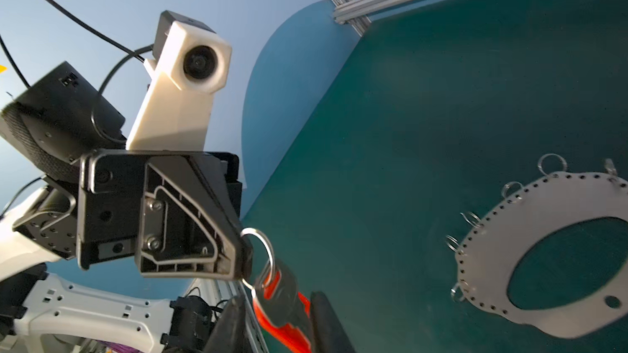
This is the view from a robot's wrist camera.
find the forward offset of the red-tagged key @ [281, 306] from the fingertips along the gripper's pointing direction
0.4 in more.
